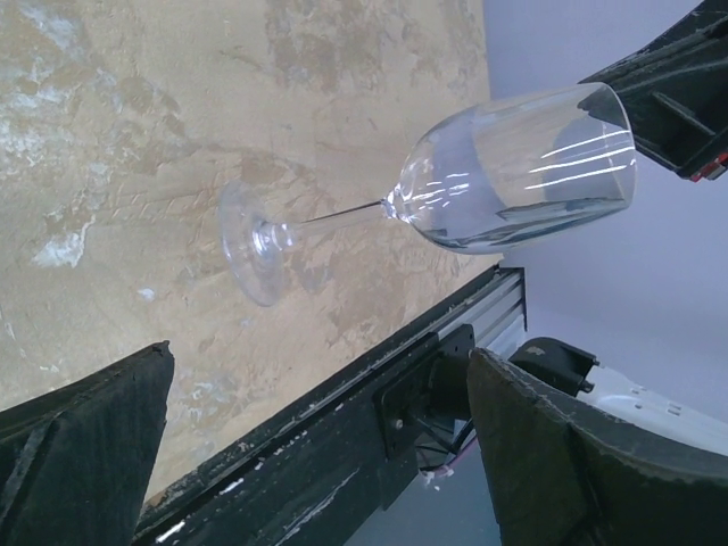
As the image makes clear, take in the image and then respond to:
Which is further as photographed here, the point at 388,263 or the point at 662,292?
the point at 662,292

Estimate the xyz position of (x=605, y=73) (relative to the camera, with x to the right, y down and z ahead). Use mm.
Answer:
(116, -96, 238)

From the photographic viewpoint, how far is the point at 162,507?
267 millimetres

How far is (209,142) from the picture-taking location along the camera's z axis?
288 millimetres

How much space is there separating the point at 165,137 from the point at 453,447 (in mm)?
419

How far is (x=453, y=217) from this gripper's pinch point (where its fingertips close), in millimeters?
101

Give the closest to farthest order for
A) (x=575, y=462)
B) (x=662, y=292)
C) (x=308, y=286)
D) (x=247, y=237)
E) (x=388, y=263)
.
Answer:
1. (x=575, y=462)
2. (x=247, y=237)
3. (x=308, y=286)
4. (x=388, y=263)
5. (x=662, y=292)

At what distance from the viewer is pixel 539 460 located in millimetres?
96

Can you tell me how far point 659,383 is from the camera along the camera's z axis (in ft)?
2.204

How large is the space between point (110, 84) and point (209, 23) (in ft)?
0.264

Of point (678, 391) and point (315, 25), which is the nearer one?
point (315, 25)

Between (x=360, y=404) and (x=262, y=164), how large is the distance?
21.7cm

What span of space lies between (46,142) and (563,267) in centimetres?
65.2

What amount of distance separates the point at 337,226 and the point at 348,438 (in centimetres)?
17.6

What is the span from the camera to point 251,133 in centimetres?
31.4

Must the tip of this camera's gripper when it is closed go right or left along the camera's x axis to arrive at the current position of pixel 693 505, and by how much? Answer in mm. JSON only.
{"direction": "right", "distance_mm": 51}

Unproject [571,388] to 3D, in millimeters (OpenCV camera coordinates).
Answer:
(170, 95, 405)

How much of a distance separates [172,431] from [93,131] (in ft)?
0.540

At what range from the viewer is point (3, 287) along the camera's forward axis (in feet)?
0.665

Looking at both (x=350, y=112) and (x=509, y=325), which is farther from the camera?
(x=509, y=325)

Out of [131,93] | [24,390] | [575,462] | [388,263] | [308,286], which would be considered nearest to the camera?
[575,462]

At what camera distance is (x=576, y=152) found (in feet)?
0.673

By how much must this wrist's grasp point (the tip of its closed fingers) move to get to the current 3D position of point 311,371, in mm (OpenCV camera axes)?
(-27, 48, 218)

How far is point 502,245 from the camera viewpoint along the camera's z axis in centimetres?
22.8

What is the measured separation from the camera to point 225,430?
0.985 feet

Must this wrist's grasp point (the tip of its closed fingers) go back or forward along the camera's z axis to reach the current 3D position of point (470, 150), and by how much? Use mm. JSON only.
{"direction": "forward", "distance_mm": 62}

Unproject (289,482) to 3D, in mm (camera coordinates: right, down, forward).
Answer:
(-54, 152, 350)
